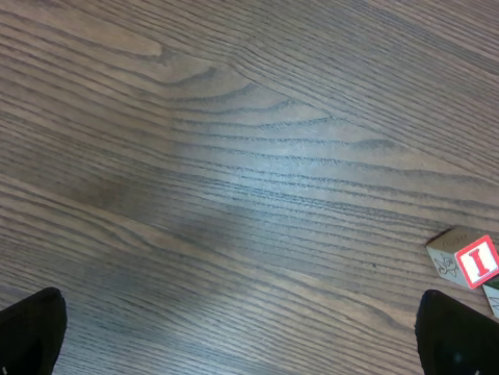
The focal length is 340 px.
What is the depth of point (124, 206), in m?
0.24
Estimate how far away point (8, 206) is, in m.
0.23
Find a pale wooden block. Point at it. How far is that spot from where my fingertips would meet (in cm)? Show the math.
Where the fingertips would meet: pixel (232, 308), depth ≈ 9.5 cm
Pale wooden block: pixel (462, 250), depth ≈ 23.5 cm
Forward = object depth − fingertip depth = 23.5 − 9.5 = 14.0 cm
Right of the fingertips ≈ 16.0 cm
Down from the fingertips ≈ 1.0 cm
Total distance = √(forward² + right² + down²) = √(14.0² + 16.0² + 1.0²) = 21.3 cm
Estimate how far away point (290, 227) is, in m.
0.25
